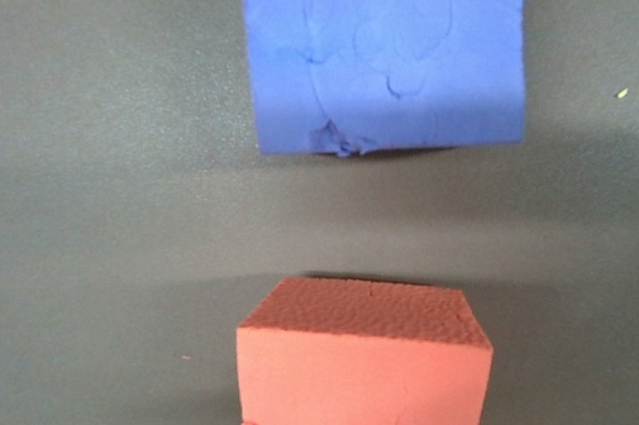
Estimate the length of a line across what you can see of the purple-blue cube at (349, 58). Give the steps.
Real span ≈ 6.1 cm
Endpoints: (247, 58), (523, 58)
Span in pixels = 523 − 247 = 276 px
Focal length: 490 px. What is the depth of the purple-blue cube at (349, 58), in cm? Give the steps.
Depth = focal length × real span / span in pixels = 490 × 6.1 / 276 = 10.8 cm
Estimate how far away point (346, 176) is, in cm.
17.2
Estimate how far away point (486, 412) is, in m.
0.194
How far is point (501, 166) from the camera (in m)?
0.171
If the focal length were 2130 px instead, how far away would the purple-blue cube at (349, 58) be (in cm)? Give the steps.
Depth = focal length × real span / span in pixels = 2130 × 6.1 / 276 = 47.1 cm
